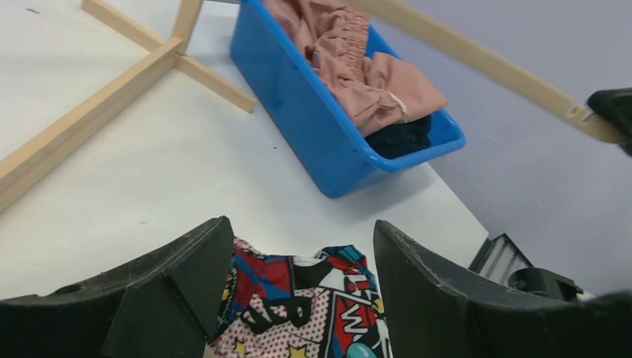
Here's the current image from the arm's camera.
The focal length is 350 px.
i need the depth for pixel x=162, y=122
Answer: Approximately 43.5 cm
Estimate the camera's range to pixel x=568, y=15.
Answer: Approximately 59.0 cm
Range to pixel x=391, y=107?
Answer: Approximately 46.7 cm
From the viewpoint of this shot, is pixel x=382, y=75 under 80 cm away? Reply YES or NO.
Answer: YES
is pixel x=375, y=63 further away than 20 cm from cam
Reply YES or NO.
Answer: YES
